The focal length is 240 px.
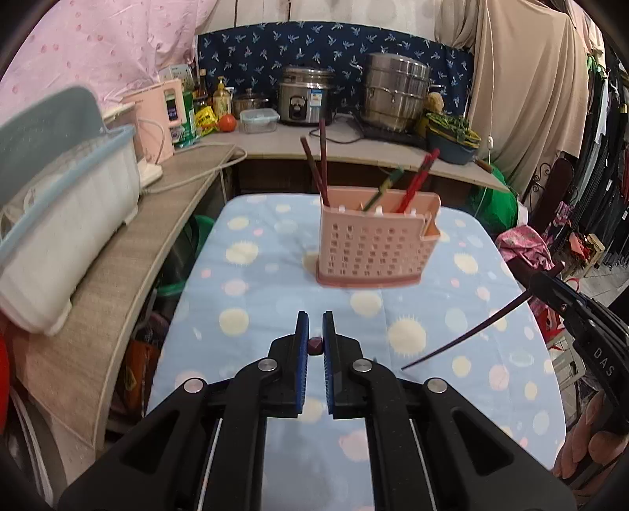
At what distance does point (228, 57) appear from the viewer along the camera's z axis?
34.17 inches

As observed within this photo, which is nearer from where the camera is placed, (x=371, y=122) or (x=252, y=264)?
(x=252, y=264)

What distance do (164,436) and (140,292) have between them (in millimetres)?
315

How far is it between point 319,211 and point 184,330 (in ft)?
1.23

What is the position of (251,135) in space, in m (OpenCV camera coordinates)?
(-0.240, -0.450, 0.814)

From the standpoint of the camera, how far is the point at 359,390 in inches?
2.65

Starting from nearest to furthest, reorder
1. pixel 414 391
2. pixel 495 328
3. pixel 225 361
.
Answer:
1. pixel 414 391
2. pixel 225 361
3. pixel 495 328

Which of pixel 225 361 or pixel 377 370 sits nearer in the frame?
pixel 377 370

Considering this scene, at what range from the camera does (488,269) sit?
434 mm

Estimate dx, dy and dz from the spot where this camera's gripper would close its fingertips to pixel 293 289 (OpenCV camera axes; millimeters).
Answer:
(-35, 21, 255)

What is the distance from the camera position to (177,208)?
0.42m

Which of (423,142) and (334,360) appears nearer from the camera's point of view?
(334,360)

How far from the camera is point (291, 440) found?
22.2 centimetres

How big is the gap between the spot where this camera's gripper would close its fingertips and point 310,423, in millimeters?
201

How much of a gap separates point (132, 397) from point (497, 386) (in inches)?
25.98

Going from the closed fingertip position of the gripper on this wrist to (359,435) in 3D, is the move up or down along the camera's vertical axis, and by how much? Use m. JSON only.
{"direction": "down", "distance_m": 0.183}

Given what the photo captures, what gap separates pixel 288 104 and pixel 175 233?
746 millimetres

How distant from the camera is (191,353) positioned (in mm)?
291

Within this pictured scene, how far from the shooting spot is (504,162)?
107.0 cm

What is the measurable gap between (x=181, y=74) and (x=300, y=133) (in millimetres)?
711

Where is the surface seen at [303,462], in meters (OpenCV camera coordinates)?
(-0.013, 0.240, 0.202)

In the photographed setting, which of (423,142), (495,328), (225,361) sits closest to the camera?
(225,361)

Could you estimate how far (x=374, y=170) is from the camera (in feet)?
2.71

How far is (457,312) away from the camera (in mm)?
357

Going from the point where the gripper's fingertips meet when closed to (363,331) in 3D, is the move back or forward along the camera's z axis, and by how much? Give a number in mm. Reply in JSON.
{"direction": "forward", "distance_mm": 205}

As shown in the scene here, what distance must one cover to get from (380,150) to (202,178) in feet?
1.98

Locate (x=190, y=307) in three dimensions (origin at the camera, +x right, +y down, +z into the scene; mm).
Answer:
(-199, 84, 344)
